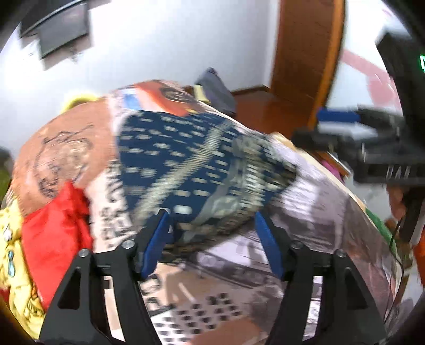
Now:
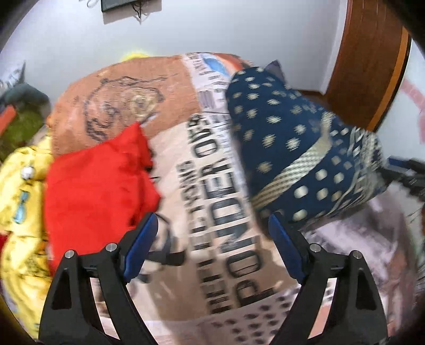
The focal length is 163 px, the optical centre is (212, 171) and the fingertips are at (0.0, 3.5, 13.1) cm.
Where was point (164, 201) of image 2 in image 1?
[96, 241]
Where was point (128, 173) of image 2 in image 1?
[69, 225]
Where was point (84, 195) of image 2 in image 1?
[49, 247]
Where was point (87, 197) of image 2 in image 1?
[51, 248]
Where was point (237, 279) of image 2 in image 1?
[145, 296]
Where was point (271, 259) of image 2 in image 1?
[164, 281]
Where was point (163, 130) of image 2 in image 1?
[92, 179]
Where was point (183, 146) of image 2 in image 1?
[103, 193]
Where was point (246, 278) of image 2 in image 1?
[150, 295]
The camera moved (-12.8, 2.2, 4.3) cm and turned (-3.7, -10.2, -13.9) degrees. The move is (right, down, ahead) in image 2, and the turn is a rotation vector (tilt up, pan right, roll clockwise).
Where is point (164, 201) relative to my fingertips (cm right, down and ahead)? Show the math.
In image 1: (96, 241)
Lens distortion: too large to triangulate
Depth ≈ 22.5 cm
Right of the camera ≈ -6.9 cm
Down from the camera ≈ 4.4 cm
From the fingertips = (right, down, depth) - fingertips = (-6.9, 4.4, 22.5) - (0.0, 3.5, 13.1) = (-6.9, 0.9, 9.4) cm
Is that point where the fingertips would close? no
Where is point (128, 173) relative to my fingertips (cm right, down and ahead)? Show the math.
In image 1: (69, 225)
Lens distortion: too large to triangulate
Depth ≈ 21.4 cm
Right of the camera ≈ -12.1 cm
Down from the camera ≈ 0.3 cm
From the fingertips = (right, down, depth) - fingertips = (-12.1, 0.3, 21.4) - (0.0, 3.5, 13.1) = (-12.1, -3.2, 8.3) cm
Is that point where the fingertips would close? no
